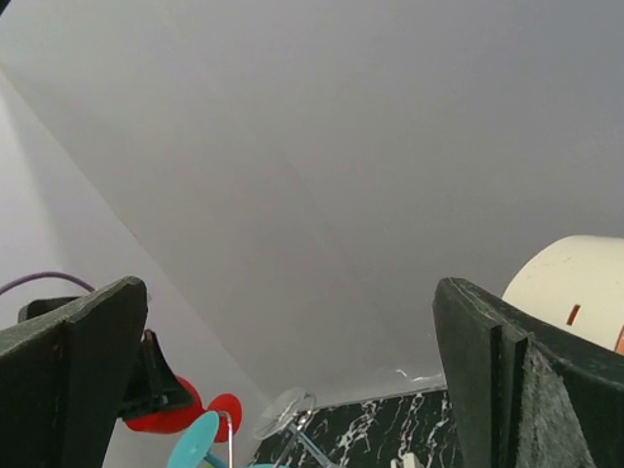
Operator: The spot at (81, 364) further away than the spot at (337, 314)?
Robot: No.
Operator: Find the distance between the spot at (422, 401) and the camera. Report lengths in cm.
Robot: 88
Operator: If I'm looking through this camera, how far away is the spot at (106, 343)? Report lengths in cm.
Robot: 12
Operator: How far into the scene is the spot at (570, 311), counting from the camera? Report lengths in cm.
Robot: 48
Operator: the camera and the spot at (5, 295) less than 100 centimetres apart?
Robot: Yes.
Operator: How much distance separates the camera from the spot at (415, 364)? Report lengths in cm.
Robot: 91
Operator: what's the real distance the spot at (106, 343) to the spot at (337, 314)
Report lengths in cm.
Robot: 83
